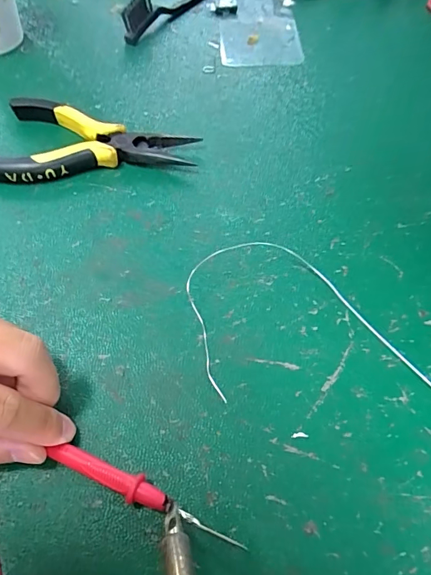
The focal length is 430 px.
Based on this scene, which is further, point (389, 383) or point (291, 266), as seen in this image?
point (291, 266)

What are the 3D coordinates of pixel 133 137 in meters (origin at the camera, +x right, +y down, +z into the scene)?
(-0.061, -0.106, 0.326)

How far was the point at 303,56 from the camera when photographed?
16.30 inches

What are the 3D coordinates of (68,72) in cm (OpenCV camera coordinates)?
(-13.5, -18.9, 40.9)

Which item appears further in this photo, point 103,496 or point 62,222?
point 62,222

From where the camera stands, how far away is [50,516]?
0.183 meters

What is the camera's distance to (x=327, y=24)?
453 millimetres

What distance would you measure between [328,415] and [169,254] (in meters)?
0.139

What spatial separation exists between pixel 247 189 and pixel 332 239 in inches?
2.80

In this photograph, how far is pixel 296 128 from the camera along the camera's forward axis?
1.168 feet

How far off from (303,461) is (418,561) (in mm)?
63

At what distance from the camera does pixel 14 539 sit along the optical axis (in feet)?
0.580

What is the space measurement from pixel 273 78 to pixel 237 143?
3.46 inches

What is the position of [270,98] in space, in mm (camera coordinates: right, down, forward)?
(43, -150, 380)

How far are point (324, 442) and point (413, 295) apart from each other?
0.359 feet

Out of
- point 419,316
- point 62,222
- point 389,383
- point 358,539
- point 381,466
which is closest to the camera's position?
point 358,539

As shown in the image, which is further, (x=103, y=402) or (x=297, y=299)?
(x=297, y=299)

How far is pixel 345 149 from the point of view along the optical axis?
341 mm

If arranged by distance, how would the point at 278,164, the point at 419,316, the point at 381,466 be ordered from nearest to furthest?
the point at 381,466
the point at 419,316
the point at 278,164

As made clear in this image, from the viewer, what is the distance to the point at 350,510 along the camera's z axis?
191mm

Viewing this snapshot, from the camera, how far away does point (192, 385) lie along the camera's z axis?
0.226m

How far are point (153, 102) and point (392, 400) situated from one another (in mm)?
296

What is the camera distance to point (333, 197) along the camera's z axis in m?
0.312
